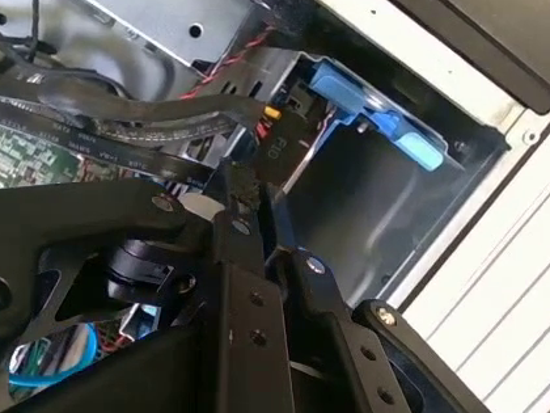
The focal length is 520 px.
Compare the spot at pixel (132, 201) with the spot at pixel (121, 375): which one is closer to the camera? Answer: spot at pixel (121, 375)
From the viewpoint of this shot, is the spot at pixel (423, 231) under 310 millimeters away? (yes/no) Answer: Yes.
Measure how far the spot at pixel (423, 231) and the spot at pixel (426, 376) are from each other. (in millimetres) A rough figure will do. Number only. Answer: 81
